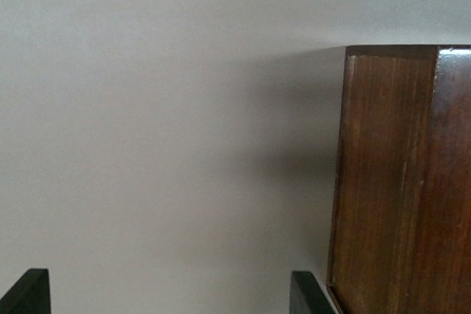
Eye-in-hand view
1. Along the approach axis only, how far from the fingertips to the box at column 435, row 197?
182 millimeters
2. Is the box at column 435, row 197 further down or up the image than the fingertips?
Up
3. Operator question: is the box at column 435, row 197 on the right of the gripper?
Yep
